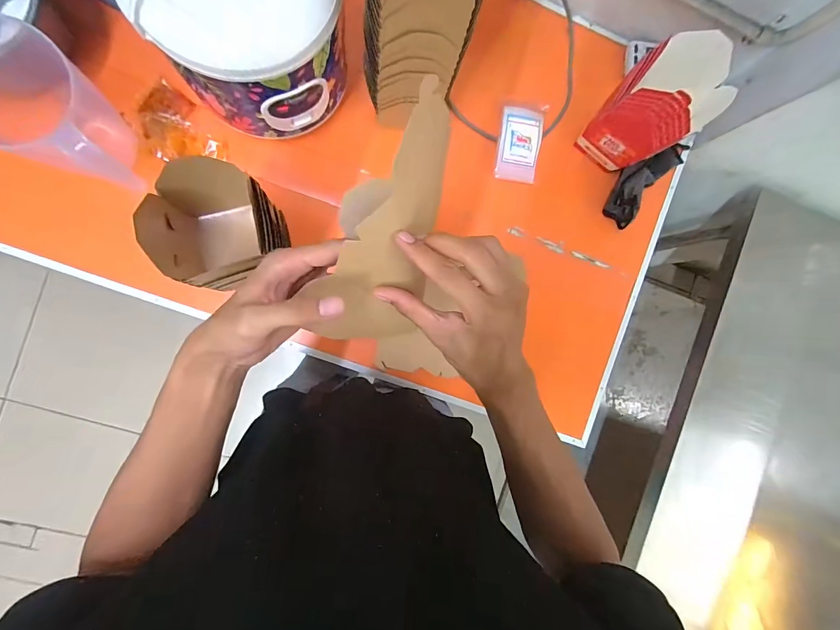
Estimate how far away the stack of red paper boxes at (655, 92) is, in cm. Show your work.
Opposite edges: (589, 157), (731, 41)
Actual span ≈ 29.0 cm
Span in the image = √((731 − 589)² + (157 − 41)²) = 183 px
Focal length ≈ 370 px
Depth = focal length × actual span ÷ span in the image = 370 × 29.0 ÷ 183 = 58.6 cm
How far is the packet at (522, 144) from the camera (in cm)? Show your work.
Opposite edges: (525, 107), (513, 181)
Actual span ≈ 13.6 cm
Span in the image = √((525 − 513)² + (181 − 107)²) = 75 px
Depth = focal length × actual span ÷ span in the image = 370 × 13.6 ÷ 75 = 67.1 cm
